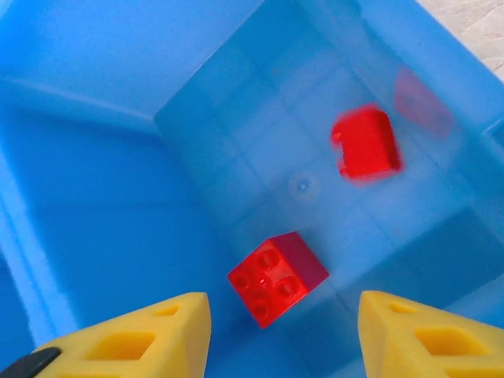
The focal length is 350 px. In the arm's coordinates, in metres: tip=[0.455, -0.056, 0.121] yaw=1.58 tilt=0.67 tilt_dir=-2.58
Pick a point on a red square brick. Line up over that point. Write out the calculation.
Red square brick: at (277, 277)
Where the gripper would land: (355, 260)
Error right in the picture ≈ -0.030 m
Error up in the picture ≈ -0.004 m
Picture right, in the arm's axes = (cos(yaw), sin(yaw)) = (cos(1.58), sin(1.58)) = (-0.009, 1.000)
Picture up, in the arm's axes = (-sin(yaw), cos(yaw)) = (-1.000, -0.009)
Move = error right × picture right + error up × picture up = -0.030 × (-0.009, 1.000) + (-0.004) × (-1.000, -0.009) = (0.004, -0.030) m
New position = tip + move = (0.455, -0.056) + (0.004, -0.030) = (0.459, -0.086) m
Length of the move = √(0.004² + (-0.030)²) = 0.030 m
Lined up before the move (within 0.02 m)? 0.030 ≥ 0.02, so no
